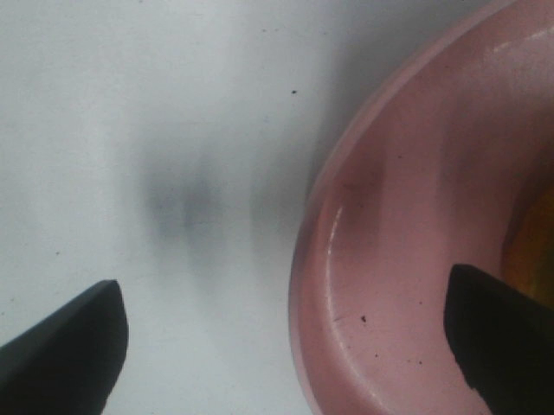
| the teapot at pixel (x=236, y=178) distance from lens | not in frame |
| pink plate pixel | (x=389, y=260) |
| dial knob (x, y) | no dial knob visible |
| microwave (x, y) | not in this picture |
